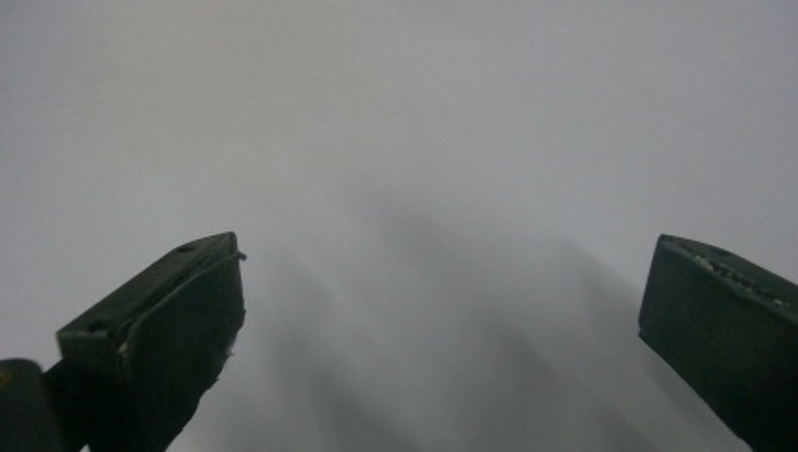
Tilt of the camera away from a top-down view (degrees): 32
